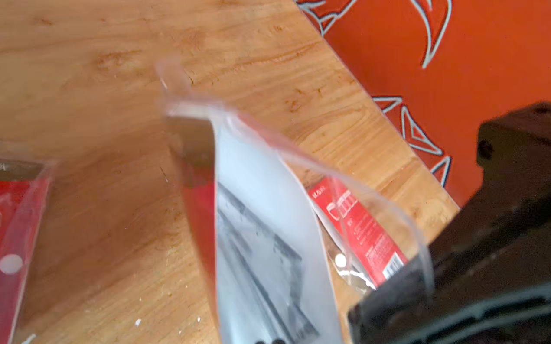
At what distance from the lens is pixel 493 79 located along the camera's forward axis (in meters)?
0.466

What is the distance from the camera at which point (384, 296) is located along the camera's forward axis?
0.300 ft

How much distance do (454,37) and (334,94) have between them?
0.205 meters

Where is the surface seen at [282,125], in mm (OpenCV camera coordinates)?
(9, -57, 392)

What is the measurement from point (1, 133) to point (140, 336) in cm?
19.6

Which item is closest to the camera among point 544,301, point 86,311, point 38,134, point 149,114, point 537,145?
point 544,301

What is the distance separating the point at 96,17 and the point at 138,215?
0.763 feet

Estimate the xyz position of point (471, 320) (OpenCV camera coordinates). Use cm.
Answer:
(5.4, 3.8, 7.9)

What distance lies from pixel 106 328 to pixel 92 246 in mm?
60

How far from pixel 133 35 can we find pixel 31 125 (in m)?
0.157

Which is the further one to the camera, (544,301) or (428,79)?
(428,79)

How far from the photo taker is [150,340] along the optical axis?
0.215 metres

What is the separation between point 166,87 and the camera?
0.334 m

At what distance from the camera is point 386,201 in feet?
1.346

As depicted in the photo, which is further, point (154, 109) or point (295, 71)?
point (295, 71)

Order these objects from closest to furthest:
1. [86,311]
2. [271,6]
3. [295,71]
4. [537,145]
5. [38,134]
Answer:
[537,145]
[86,311]
[38,134]
[295,71]
[271,6]

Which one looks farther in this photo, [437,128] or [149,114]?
[437,128]

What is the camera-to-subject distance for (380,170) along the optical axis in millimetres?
440

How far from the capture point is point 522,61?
43.6 cm

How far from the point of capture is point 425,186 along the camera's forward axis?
469 mm

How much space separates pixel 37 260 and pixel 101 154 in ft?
0.321

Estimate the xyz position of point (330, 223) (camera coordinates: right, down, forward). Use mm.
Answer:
(63, 57, 337)

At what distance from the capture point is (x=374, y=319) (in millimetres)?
90
